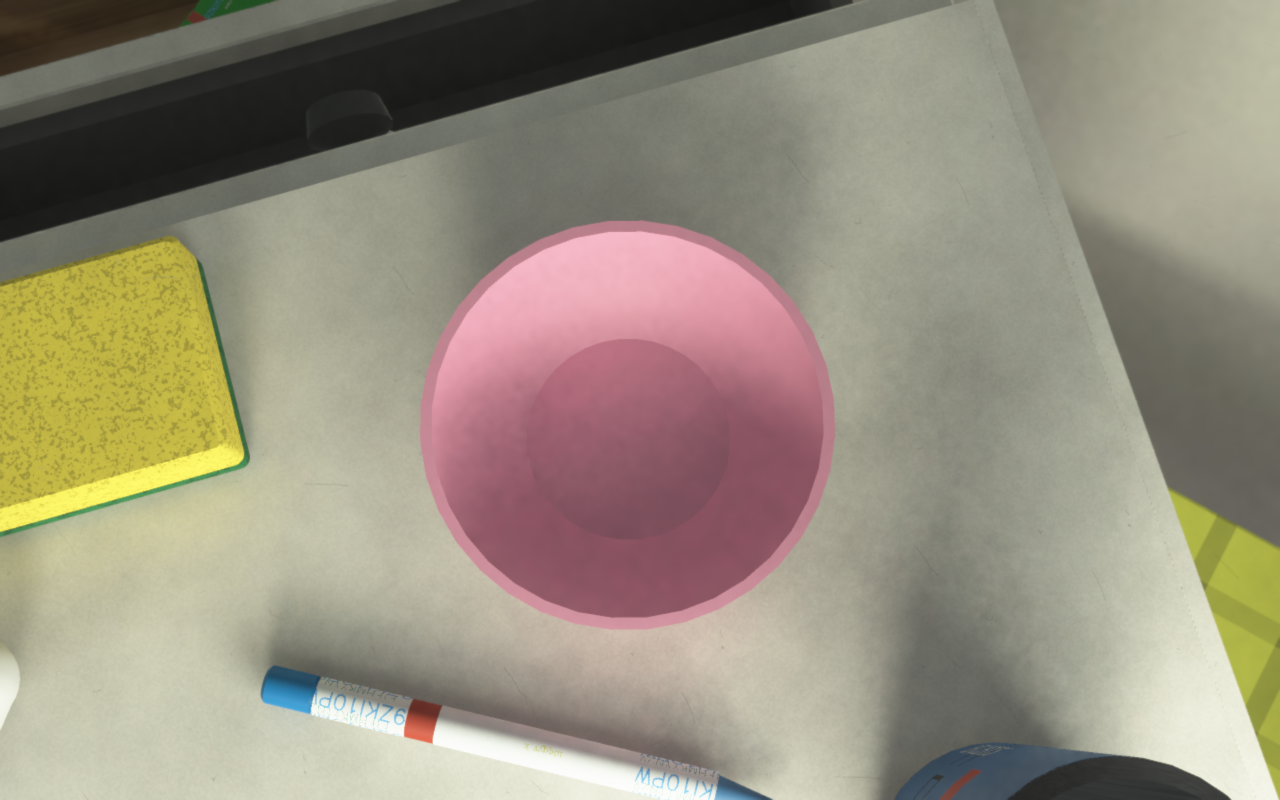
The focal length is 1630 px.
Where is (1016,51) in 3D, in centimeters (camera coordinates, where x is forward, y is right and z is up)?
(90.4, 20.9, 19.3)

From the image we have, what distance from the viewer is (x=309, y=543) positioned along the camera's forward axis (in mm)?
446

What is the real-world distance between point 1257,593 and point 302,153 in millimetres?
569

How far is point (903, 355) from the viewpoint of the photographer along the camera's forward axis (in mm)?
455

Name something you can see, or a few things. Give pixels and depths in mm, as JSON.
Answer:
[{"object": "bowl", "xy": [627, 425], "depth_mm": 448}]

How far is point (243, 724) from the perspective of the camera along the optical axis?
43.7 cm

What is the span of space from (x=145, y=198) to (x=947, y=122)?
1.104 feet

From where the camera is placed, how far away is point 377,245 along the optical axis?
18.18 inches

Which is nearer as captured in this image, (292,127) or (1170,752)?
(1170,752)

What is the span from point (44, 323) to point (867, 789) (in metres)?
0.251

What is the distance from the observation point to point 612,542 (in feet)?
1.448

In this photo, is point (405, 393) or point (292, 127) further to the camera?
point (292, 127)

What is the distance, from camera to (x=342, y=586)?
444mm

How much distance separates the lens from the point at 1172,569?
0.444 meters

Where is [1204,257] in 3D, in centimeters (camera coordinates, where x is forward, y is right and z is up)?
(101.9, 35.3, 8.9)

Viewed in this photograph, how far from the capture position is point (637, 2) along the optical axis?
62.1 cm

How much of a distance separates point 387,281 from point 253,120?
0.195 metres
